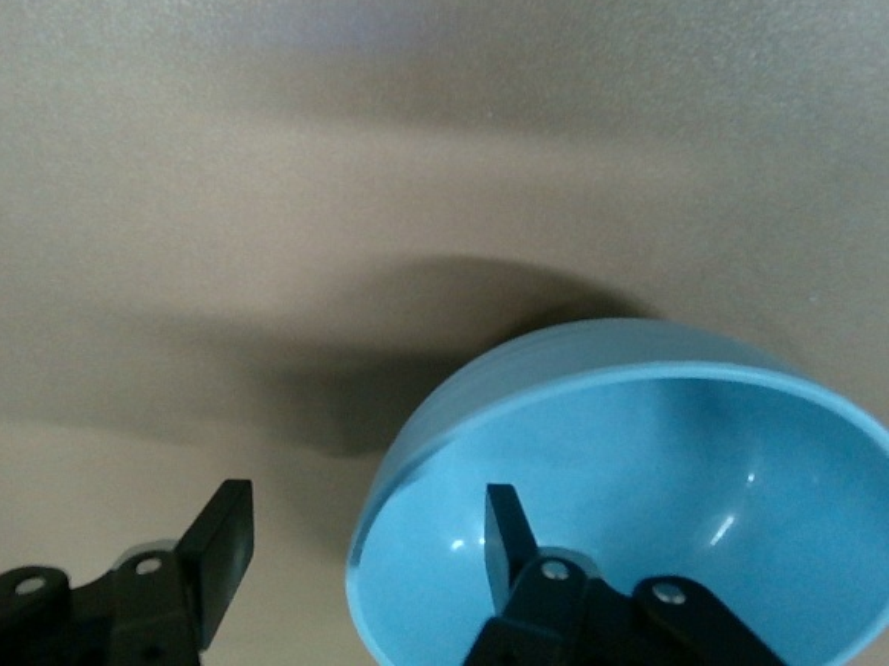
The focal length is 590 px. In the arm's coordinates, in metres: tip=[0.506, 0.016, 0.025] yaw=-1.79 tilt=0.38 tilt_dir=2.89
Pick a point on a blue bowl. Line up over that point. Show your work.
Blue bowl: at (646, 498)
Spot straight below the gripper: (367, 529)
Error right in the image: about 0.090 m
Error up in the image: about -0.017 m, after correcting for the viewing angle (in raw pixels, the point is above the landing spot)
Image right, in the arm's axes = (cos(yaw), sin(yaw)) = (cos(-1.79), sin(-1.79)) = (-0.217, -0.976)
Image up, in the arm's axes = (-sin(yaw), cos(yaw)) = (0.976, -0.217)
Move = error right * image right + error up * image up = 0.090 * (-0.217, -0.976) + (-0.017) * (0.976, -0.217) = (-0.036, -0.084) m
Goal = tip + move = (0.506, 0.016) + (-0.036, -0.084) = (0.470, -0.068) m
Length of the move = sqrt((-0.036)^2 + (-0.084)^2) = 0.091 m
Lined up before moving (within 0.02 m)? 0.091 >= 0.02, so no
